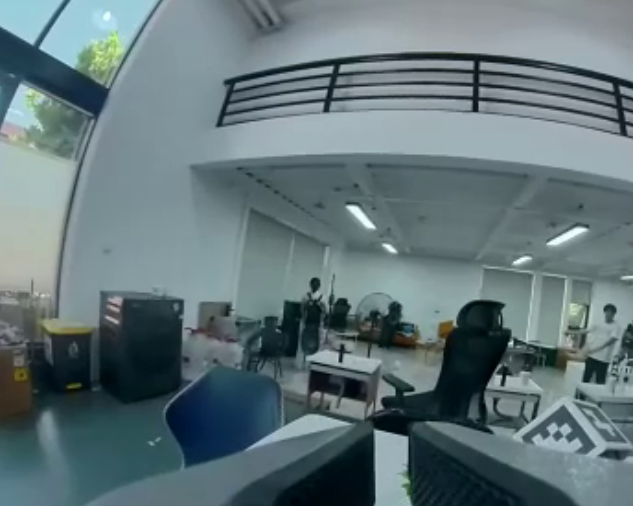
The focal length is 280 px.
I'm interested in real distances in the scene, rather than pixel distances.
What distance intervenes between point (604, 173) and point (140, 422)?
3.92 m

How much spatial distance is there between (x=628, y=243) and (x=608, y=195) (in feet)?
6.37

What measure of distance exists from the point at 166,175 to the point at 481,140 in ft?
10.01

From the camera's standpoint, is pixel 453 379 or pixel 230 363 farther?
pixel 230 363

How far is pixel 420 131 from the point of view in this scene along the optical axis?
6.948 feet

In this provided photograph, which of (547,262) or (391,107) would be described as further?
(547,262)

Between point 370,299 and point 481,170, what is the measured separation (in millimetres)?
2508

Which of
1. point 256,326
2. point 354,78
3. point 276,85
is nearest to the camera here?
point 354,78

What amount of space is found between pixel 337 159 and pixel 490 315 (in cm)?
191.6

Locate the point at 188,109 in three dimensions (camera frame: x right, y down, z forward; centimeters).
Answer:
(-148.5, -162.2, 303.9)

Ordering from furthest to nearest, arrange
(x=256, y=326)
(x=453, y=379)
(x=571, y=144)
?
(x=256, y=326) → (x=571, y=144) → (x=453, y=379)

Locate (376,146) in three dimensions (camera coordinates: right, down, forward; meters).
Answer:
(0.473, -0.912, 2.268)

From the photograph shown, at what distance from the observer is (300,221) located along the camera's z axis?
5.24 m

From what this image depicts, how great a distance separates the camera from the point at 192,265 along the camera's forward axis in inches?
130.96

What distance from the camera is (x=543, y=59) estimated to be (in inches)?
75.36

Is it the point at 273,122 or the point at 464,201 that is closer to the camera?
the point at 273,122

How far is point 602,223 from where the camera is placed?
250.9 centimetres

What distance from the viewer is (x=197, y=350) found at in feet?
8.54

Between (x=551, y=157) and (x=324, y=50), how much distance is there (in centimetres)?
268.4

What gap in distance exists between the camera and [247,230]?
411.4cm

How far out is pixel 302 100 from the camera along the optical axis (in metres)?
2.91

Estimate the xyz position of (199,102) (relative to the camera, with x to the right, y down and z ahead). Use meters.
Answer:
(-1.413, -1.764, 3.147)

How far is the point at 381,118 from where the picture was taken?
7.499 ft
